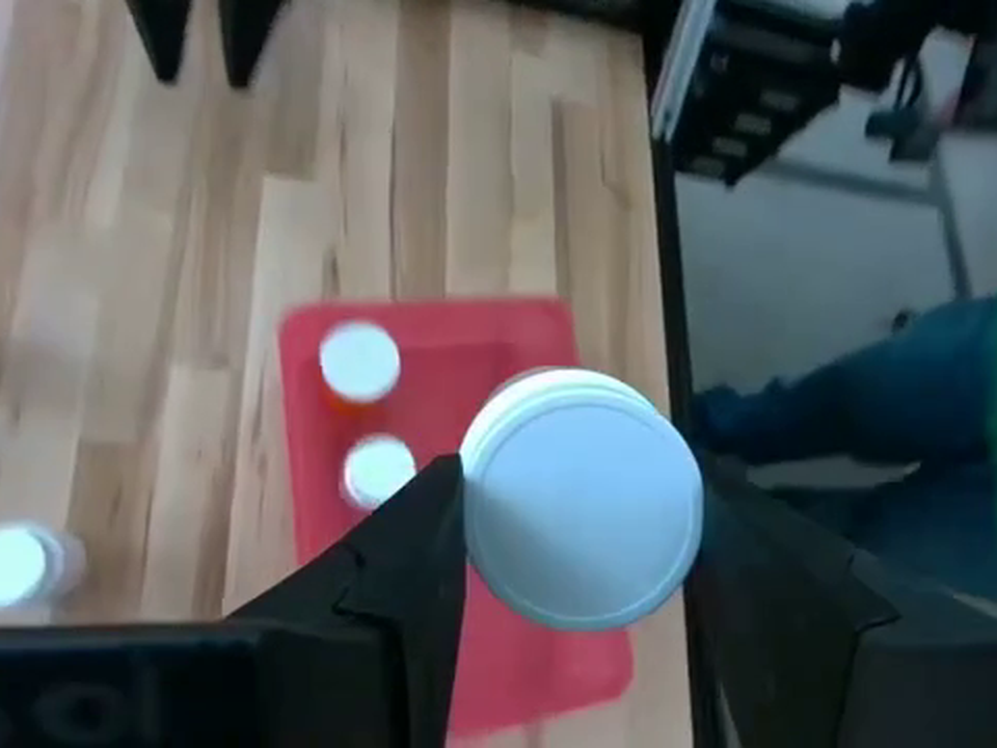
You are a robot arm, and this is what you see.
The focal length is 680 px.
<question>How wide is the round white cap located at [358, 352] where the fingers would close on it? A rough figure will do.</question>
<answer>approximately 5 cm</answer>
